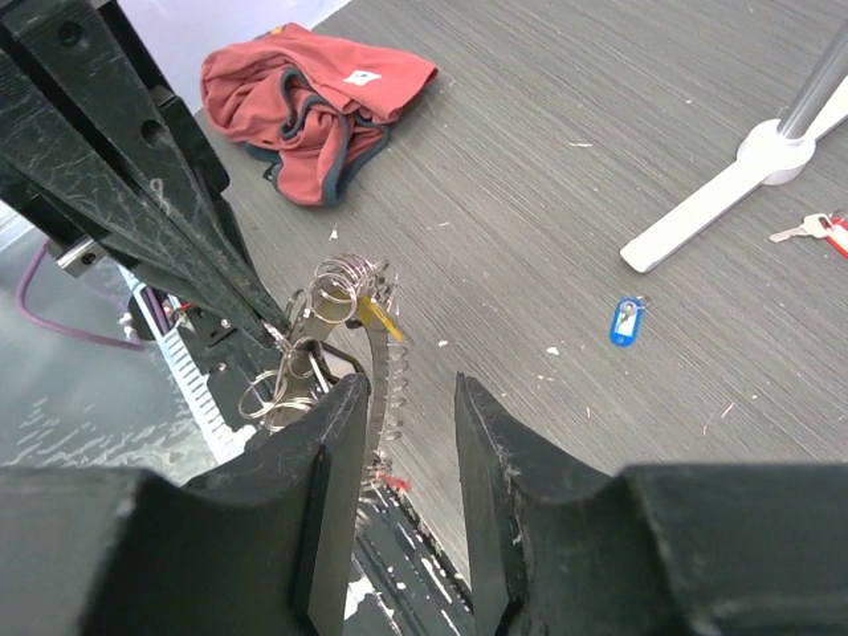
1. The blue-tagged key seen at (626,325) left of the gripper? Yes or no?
No
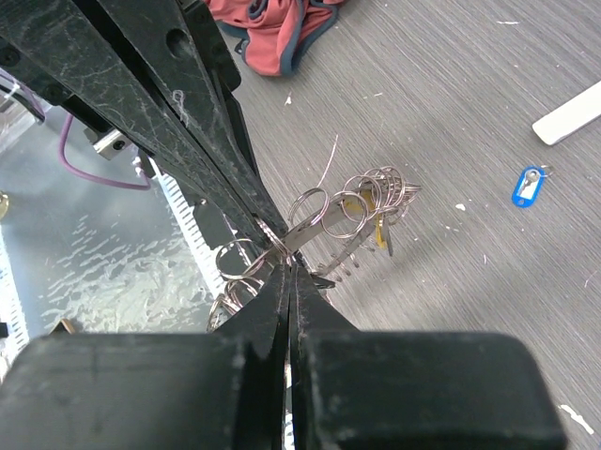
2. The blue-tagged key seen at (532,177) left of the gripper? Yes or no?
No
